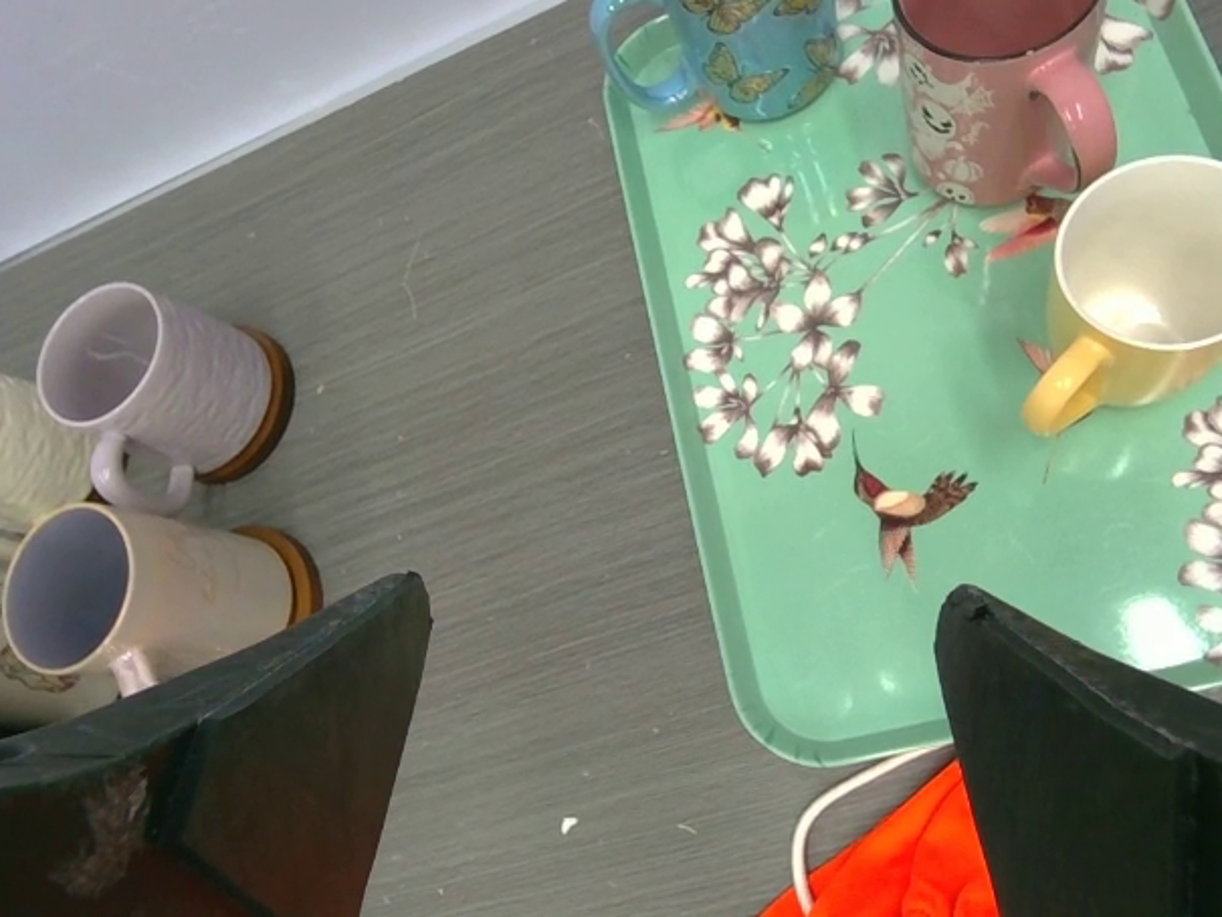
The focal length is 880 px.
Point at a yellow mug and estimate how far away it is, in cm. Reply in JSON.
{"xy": [1172, 237], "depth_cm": 36.4}
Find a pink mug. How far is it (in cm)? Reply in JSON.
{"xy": [1010, 122], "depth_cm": 38.4}
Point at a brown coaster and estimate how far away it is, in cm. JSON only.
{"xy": [273, 425], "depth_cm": 56.2}
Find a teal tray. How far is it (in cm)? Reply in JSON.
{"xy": [1200, 534], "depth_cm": 39.4}
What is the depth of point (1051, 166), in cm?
41.7
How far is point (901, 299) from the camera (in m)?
0.46
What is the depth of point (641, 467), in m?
0.49
